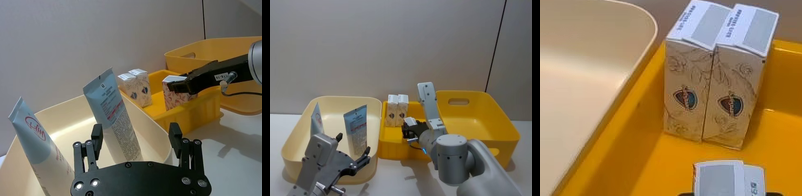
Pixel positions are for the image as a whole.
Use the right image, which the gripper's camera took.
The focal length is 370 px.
Prompt: Estimate the camera's range to pixel column 547, row 166. Tell me briefly.
Response: Along the camera's viewing axis, pixel column 547, row 166 is 0.316 meters out.

Prompt: depth from camera for pixel column 708, row 78
Tell me briefly.
Response: Along the camera's viewing axis, pixel column 708, row 78 is 0.271 meters out.

Prompt: Is pixel column 738, row 65 more in the foreground than pixel column 574, row 82?
Response: Yes

Prompt: distance camera pixel column 585, row 40
Tell me briefly.
Response: The z-distance from the camera to pixel column 585, row 40 is 0.387 meters.

Prompt: I'd like the distance from the camera to pixel column 775, row 41. Tell me briefly.
Response: Pixel column 775, row 41 appears at a camera distance of 0.315 meters.

Prompt: Let me know the depth of pixel column 755, row 5. Tell me briefly.
Response: From the viewpoint of this photo, pixel column 755, row 5 is 0.312 meters away.

Prompt: what's the real distance pixel column 775, row 41 to pixel column 574, row 82
Tell me briefly.
Response: The 3D distance between pixel column 775, row 41 and pixel column 574, row 82 comes to 0.203 meters.

